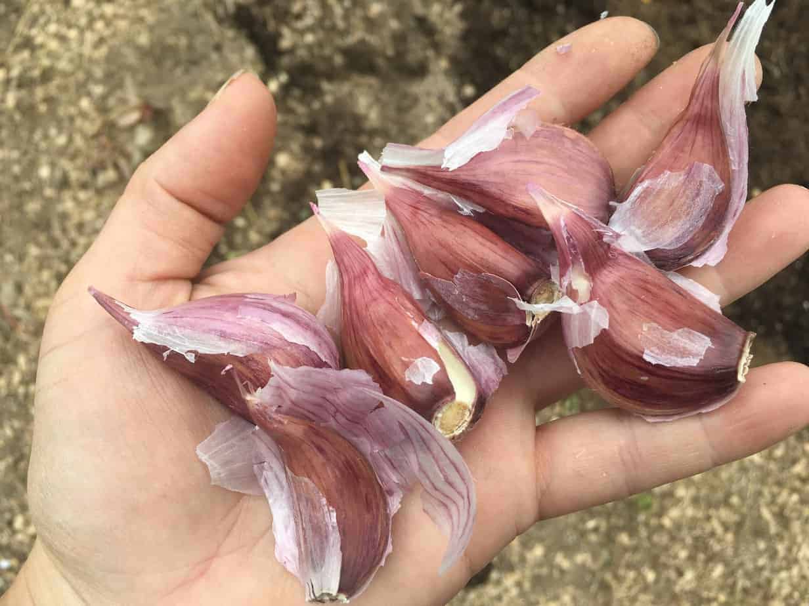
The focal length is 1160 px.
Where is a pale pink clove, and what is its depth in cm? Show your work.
Location: (228, 338)
Edge pixels: (90, 292), (337, 353)
Apparent span = √((337 - 90)² + (353 - 292)²) = 254 px
Real span ≈ 4.0 cm
Distance from the camera = focal length · real span / apparent span = 1160 · 4.0 / 254 = 18.3 cm
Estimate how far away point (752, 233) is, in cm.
19.9
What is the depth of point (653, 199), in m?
0.187
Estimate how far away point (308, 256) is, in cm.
21.0
